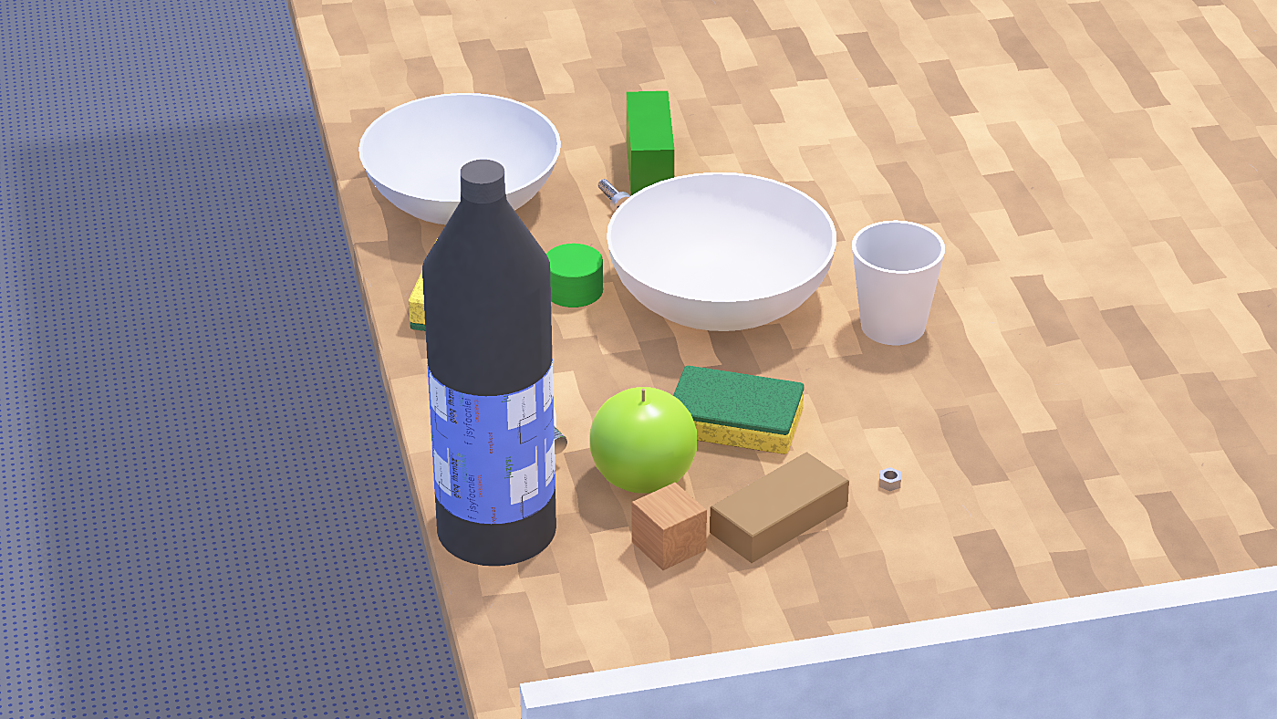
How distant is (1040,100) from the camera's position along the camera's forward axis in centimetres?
254.4

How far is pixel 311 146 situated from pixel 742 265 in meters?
1.56

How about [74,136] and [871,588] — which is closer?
[871,588]

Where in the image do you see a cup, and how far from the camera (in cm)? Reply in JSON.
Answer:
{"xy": [896, 278], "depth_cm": 219.5}

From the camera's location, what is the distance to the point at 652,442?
2.05 meters

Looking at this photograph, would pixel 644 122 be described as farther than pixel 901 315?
Yes

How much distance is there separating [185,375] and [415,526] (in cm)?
40.6

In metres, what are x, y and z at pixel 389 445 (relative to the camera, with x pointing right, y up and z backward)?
(-0.290, -0.100, -3.261)

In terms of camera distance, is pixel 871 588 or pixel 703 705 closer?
pixel 703 705

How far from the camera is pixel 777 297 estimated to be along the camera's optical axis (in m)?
2.20

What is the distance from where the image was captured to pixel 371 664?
2964 millimetres

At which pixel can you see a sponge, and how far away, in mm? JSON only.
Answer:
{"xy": [742, 408], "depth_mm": 2139}

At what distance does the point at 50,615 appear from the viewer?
302.6 cm

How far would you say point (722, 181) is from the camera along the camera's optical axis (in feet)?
7.67

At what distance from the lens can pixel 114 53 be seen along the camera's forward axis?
3.97m

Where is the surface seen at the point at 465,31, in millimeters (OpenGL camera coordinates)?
(-163, 309, -2644)

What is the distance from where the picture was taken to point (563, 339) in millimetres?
2253

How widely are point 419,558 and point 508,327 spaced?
1.23 metres

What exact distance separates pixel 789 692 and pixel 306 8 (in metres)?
1.29
